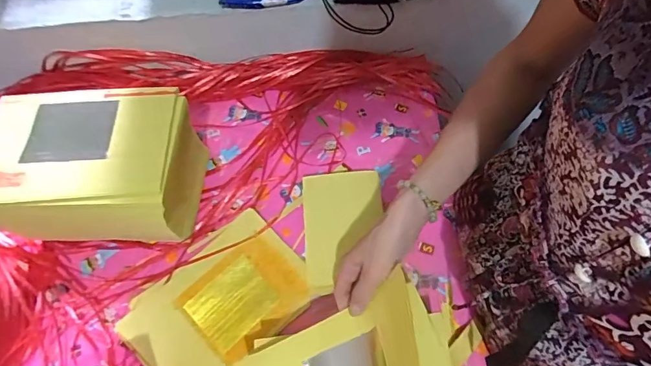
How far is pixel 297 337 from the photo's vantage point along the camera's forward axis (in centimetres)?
49.6

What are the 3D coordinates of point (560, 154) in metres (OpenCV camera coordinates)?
(0.157, -0.019, 0.262)

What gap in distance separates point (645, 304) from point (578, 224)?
5.6 centimetres

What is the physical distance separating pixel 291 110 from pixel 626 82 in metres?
0.551

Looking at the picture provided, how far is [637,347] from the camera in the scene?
0.248 m

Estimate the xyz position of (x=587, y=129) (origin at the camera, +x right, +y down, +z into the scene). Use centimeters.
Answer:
(15.1, -3.1, 22.4)

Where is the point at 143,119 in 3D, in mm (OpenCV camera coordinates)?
(-238, -86, 565)

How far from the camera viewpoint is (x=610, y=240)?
235 millimetres

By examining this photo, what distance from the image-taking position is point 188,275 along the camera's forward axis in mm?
618

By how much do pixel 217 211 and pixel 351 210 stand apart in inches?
8.51

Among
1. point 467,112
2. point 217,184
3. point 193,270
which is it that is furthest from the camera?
point 217,184

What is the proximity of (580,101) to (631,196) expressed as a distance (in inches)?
2.37

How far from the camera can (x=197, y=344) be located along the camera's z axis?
58.6 centimetres

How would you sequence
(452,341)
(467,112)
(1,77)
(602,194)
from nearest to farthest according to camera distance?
(602,194), (467,112), (452,341), (1,77)

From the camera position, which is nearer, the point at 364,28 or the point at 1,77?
the point at 364,28

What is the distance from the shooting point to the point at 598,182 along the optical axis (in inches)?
8.79

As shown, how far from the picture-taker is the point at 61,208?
0.521 meters

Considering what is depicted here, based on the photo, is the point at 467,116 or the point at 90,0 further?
the point at 90,0

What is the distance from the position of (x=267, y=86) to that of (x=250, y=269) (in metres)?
0.314

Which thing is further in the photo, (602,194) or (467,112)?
(467,112)

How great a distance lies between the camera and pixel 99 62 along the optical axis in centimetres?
73.8

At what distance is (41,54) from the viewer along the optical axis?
738mm

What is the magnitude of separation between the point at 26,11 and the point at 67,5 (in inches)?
2.47
